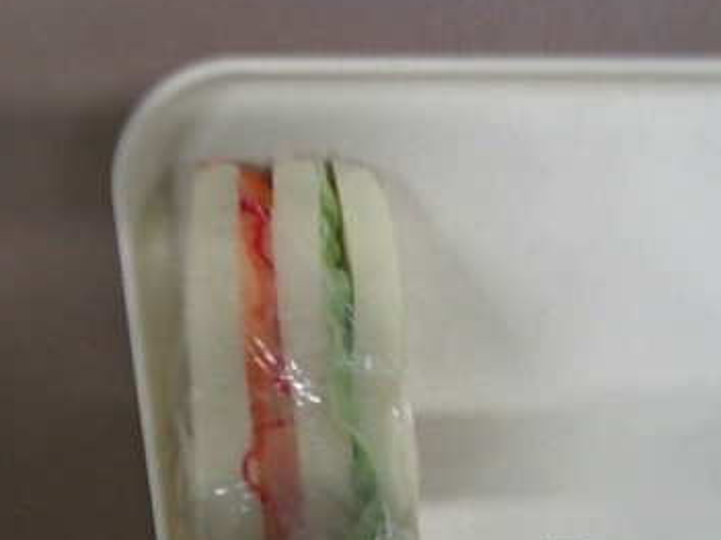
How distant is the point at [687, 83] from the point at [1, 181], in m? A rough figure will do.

0.19 m

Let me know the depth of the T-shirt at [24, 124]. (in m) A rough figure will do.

I can't tell, because I don't see any T-shirt.

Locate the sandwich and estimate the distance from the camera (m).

[294, 411], 0.17 m

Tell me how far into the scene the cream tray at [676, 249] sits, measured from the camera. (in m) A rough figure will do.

0.21 m

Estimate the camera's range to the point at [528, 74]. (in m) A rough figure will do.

0.21 m

